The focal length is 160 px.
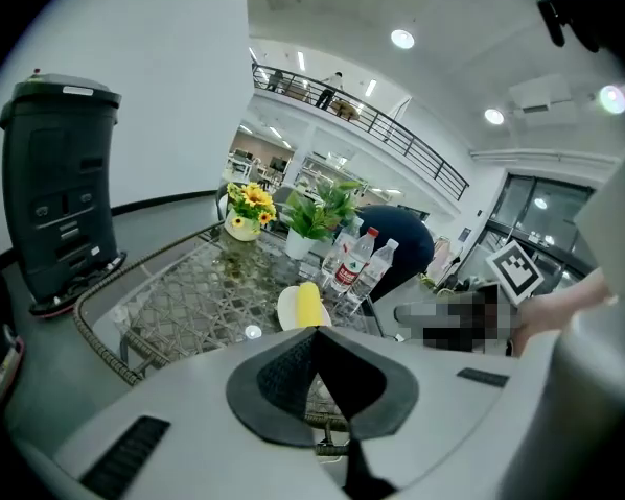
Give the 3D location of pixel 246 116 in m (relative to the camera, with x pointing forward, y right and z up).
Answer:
(3.951, -2.135, 4.310)

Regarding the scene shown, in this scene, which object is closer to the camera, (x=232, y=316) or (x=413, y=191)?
(x=232, y=316)

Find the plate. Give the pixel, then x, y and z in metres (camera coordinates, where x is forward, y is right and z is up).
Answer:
(290, 309), at (0.320, -0.048, -0.126)

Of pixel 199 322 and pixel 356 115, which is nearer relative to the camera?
pixel 199 322

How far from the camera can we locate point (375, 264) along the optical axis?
442 millimetres

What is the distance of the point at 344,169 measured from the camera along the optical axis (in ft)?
14.696

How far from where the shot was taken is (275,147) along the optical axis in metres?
4.924

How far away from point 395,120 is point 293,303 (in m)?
5.371

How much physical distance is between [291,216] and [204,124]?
2226 mm

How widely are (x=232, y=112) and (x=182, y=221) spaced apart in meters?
1.820

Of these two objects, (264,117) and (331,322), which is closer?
(331,322)

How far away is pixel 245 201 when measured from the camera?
421mm

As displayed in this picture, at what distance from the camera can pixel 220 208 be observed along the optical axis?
37.96 inches

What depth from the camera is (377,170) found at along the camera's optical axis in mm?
4099

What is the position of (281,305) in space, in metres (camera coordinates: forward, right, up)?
(0.319, -0.065, -0.117)

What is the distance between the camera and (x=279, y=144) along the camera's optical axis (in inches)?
192.50

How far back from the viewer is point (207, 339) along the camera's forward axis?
205mm

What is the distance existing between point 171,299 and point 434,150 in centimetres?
580.8
